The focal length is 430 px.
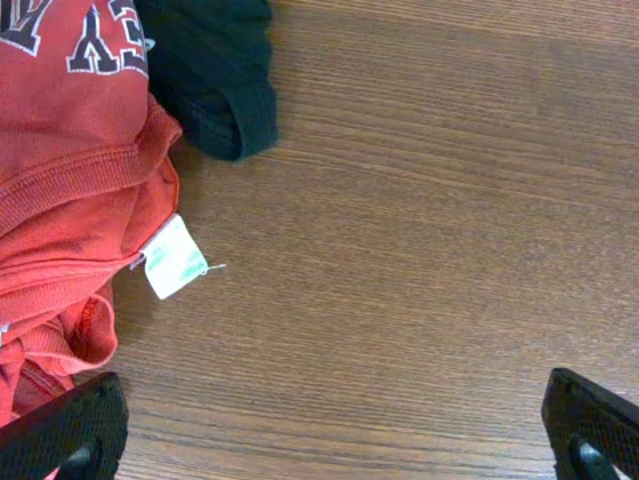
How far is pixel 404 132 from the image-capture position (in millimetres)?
256

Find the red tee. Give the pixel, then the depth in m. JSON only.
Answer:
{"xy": [19, 174], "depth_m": 0.193}

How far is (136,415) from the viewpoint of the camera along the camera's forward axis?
236mm

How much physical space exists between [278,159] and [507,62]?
0.15 m

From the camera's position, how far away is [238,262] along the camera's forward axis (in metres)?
0.25

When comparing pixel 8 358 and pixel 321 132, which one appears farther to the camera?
pixel 321 132

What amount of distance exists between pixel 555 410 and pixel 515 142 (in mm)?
199

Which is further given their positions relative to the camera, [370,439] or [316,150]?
[316,150]

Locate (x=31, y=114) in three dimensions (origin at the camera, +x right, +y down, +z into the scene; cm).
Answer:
(-12.8, -5.6, 19.6)

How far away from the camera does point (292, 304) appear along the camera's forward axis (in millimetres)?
242

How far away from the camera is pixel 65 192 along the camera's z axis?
0.20m

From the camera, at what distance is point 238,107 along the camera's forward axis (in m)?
0.24

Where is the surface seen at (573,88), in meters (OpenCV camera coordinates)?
(0.155, -0.092, 0.255)

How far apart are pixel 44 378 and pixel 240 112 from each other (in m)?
0.17

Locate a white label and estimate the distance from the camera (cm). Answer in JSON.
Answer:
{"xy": [175, 256], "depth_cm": 24.7}

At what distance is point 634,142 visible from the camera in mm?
248

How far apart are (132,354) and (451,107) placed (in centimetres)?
23.2

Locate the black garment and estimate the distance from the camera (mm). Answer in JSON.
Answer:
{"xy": [211, 67], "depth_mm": 241}

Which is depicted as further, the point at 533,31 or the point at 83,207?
the point at 533,31

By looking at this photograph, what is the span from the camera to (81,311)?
23.7 centimetres
